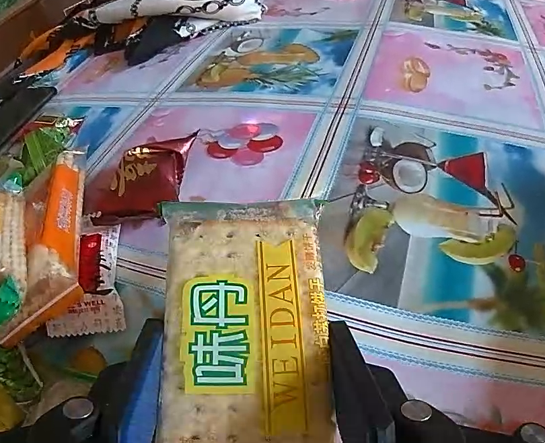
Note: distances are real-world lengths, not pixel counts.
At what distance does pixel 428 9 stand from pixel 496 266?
0.314m

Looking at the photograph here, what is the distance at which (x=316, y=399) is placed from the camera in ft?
0.324

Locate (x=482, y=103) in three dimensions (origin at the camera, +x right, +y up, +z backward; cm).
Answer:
(14.2, 7.9, -24.5)

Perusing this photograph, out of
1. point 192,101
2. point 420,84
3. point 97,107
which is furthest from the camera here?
point 97,107

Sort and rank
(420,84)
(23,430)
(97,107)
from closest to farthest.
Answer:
(23,430) → (420,84) → (97,107)

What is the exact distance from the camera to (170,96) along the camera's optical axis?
309 mm

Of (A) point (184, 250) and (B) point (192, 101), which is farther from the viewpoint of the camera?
(B) point (192, 101)

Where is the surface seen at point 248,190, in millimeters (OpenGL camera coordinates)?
(-13, 16, -219)

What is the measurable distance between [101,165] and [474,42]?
1.050 ft

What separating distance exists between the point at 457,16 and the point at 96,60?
38.4 cm

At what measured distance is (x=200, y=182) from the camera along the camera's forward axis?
0.230m

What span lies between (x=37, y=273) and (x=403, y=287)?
0.500 ft

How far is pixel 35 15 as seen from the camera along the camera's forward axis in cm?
107.9

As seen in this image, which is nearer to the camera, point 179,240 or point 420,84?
point 179,240

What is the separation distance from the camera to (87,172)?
25.8cm

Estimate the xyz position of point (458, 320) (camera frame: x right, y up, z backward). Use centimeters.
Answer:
(7.6, -3.9, -15.2)

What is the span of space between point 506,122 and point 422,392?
181 millimetres

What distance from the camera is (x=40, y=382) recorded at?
151mm

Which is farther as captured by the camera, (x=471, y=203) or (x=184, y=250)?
(x=471, y=203)

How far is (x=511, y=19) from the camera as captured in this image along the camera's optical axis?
33.5 centimetres

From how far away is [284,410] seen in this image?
0.097 m

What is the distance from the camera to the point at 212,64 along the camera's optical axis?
1.098 feet

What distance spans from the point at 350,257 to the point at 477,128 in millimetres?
126
